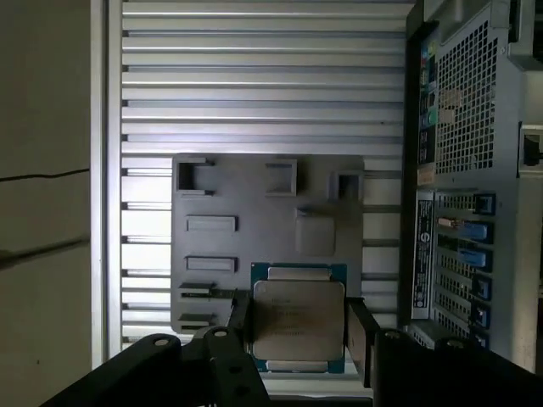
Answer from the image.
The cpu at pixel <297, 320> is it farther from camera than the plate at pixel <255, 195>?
No.
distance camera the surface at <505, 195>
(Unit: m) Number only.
0.223
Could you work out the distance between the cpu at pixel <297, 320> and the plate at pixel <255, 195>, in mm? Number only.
236
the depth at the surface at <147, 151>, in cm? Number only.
38.8
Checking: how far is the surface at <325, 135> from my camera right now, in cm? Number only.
38.3
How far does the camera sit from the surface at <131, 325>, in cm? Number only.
39.6
